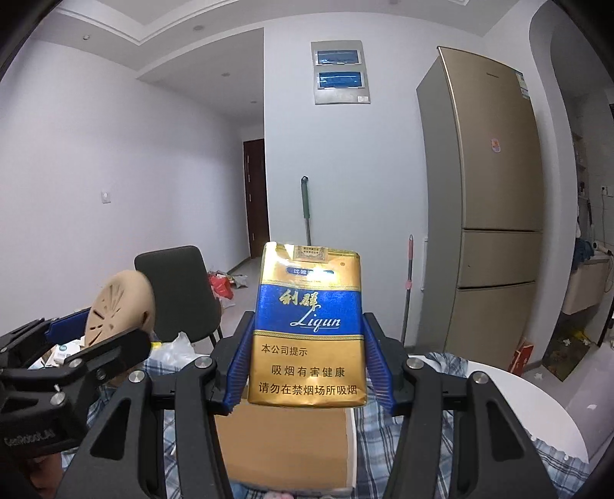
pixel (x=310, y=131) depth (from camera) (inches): 49
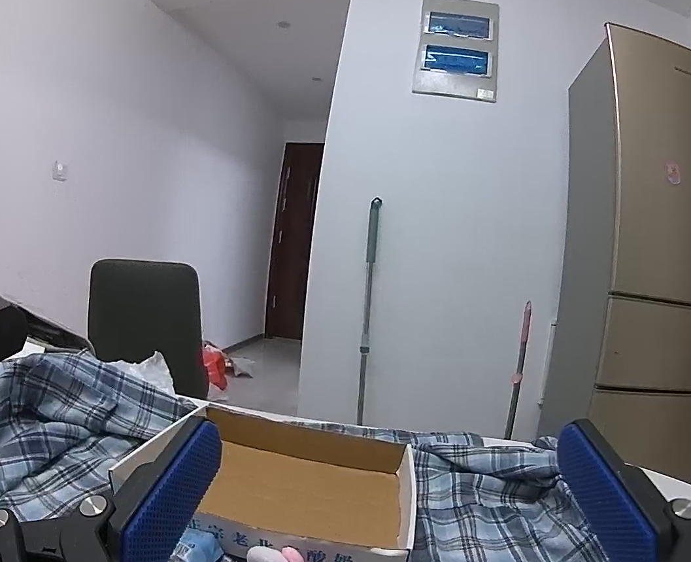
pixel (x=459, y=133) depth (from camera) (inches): 56
